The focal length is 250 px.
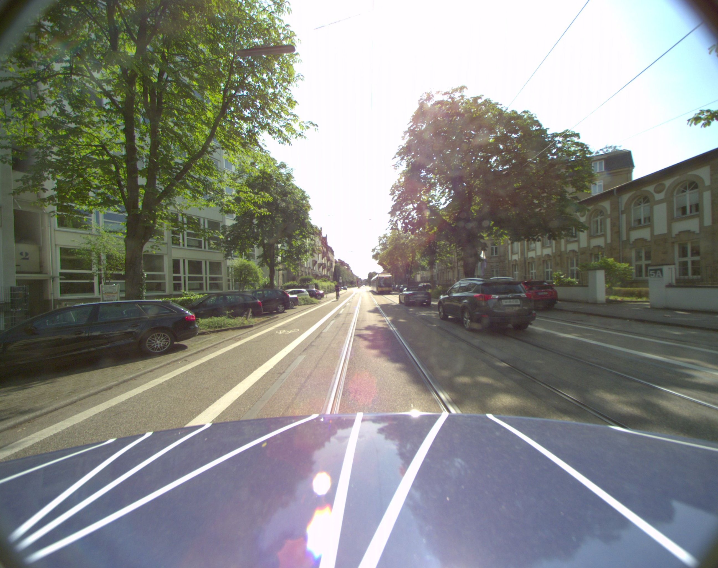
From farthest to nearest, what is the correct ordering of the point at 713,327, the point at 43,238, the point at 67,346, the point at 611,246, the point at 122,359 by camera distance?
the point at 611,246, the point at 43,238, the point at 713,327, the point at 122,359, the point at 67,346

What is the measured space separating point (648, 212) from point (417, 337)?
68.4 ft

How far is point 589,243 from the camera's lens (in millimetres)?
21134

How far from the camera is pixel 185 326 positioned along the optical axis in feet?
22.2

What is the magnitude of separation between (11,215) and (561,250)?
35.8 metres

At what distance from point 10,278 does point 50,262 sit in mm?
4373

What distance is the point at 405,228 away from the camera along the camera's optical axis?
2381 cm

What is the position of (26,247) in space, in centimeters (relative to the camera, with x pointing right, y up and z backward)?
(-1733, 204, -1309)

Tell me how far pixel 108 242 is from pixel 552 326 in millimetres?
20473

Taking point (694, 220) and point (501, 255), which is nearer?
point (694, 220)

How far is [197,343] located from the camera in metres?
8.21

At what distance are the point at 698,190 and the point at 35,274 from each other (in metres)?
36.7

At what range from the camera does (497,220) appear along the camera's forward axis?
619 inches

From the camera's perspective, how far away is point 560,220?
45.4ft

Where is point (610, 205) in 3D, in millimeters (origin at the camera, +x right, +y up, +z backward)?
(19044, 6160, -19166)

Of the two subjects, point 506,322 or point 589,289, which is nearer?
point 506,322

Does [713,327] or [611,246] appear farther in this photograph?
[611,246]

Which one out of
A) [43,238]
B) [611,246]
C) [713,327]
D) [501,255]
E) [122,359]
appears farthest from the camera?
[501,255]

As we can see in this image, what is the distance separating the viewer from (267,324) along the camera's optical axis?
11687 mm

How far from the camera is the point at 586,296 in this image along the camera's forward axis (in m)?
14.6

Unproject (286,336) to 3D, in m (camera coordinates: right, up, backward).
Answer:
(-2.62, -1.75, -8.97)

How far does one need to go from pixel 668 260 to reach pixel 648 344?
49.8 ft

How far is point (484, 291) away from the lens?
7.25 m
